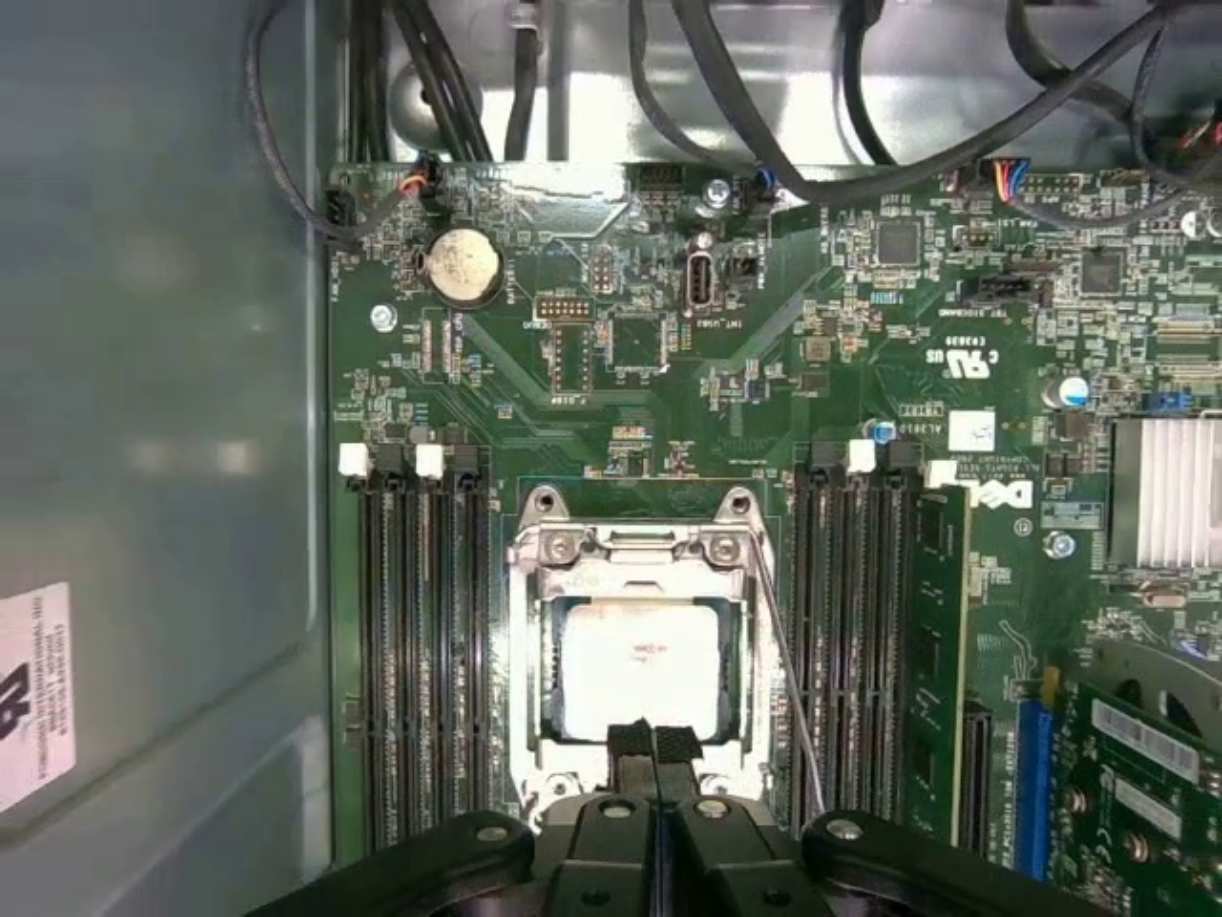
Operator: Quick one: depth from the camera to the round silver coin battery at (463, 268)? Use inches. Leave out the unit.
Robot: 8
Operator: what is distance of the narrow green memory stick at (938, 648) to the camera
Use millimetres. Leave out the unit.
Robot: 199
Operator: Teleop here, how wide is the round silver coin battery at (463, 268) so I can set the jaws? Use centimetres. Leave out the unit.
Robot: 2
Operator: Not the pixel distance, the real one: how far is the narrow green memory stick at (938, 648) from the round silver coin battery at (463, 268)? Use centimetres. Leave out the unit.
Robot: 17
